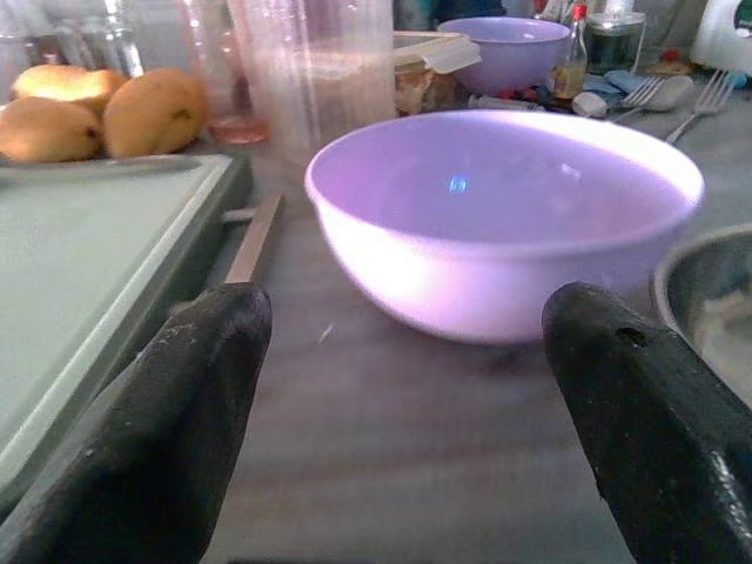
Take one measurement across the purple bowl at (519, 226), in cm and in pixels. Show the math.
Actual size ≈ 10.6 cm
Edges: (321, 226), (677, 226)
Apparent size = 677 - 321 = 356 px
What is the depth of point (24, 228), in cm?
25.7
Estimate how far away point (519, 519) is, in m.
0.13
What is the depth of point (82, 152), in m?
0.35
